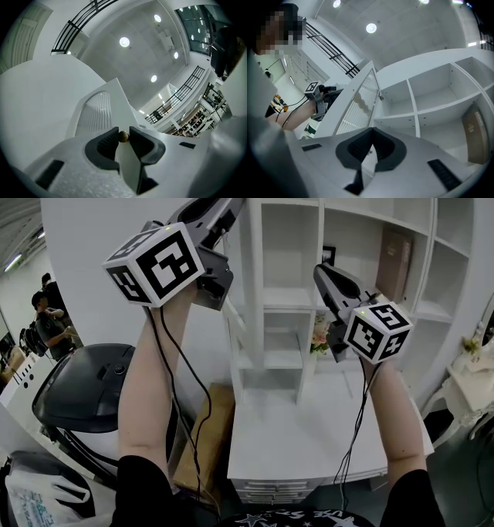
(1) Guess how far the point at (333, 97) is from the lens.
Solution: 8.0 inches from the camera.
(2) Work out which of the point at (372, 45) and the point at (348, 59) is closer to the camera.
Solution: The point at (348, 59) sits closer.
(3) Need to know if the point at (351, 66) is further from the camera than the point at (411, 106).
Solution: Yes.
(4) Of the two, the point at (412, 99) and the point at (371, 117), which is closest to the camera?
Solution: The point at (412, 99) is nearer the lens.
(5) Can you measure the point at (371, 117) to the point at (411, 106)?
Solution: Looks like 16.0 inches.
(6) If you measured straight from the point at (372, 45) to the point at (412, 99) with a ruler, what would you get?
Solution: It's about 193.9 inches.
(7) Roughly how far is the point at (351, 66) from the point at (348, 59) in the actual scene?
Solution: roughly 12.8 inches
